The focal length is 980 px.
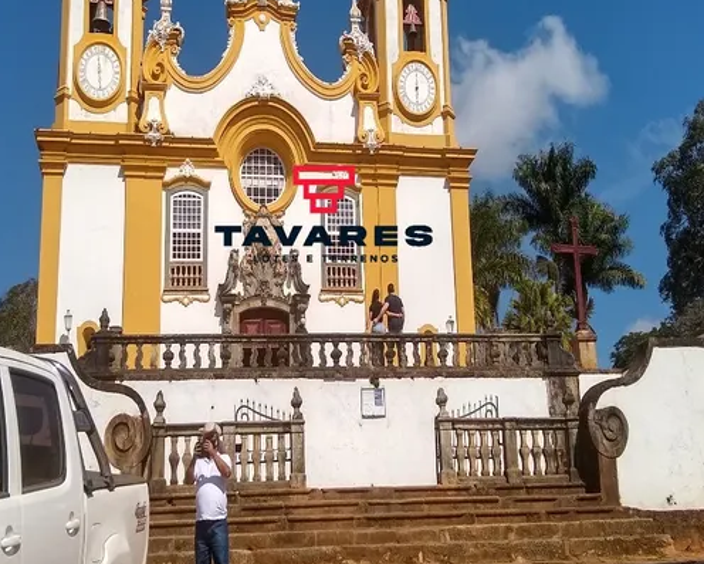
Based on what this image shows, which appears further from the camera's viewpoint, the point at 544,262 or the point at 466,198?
the point at 544,262

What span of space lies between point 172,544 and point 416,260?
1274 cm

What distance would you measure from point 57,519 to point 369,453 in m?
11.1

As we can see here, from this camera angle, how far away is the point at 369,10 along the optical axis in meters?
25.7

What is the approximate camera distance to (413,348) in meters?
16.3

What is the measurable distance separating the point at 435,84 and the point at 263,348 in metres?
10.7

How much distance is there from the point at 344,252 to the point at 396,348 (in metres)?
6.45

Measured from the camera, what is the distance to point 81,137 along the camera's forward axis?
847 inches

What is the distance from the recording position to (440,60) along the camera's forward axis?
956 inches

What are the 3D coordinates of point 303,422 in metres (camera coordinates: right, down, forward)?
(-0.67, 1.89, 13.34)

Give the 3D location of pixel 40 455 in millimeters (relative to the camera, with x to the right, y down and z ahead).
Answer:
(-1259, 698, 3969)

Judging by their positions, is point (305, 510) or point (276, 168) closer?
point (305, 510)

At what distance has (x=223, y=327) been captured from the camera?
21.0m

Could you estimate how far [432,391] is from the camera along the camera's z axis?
1549cm

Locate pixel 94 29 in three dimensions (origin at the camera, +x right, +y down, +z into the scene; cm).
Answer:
(-613, -600, 2272)

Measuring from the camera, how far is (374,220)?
22621 mm

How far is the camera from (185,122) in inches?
887

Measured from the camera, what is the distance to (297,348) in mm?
15884

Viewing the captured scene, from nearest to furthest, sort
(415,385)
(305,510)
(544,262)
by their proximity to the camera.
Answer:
1. (305,510)
2. (415,385)
3. (544,262)

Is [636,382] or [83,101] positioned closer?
[636,382]

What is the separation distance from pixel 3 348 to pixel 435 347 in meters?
13.2

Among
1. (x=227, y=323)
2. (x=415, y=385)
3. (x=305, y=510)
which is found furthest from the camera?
(x=227, y=323)

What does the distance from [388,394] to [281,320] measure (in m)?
6.70
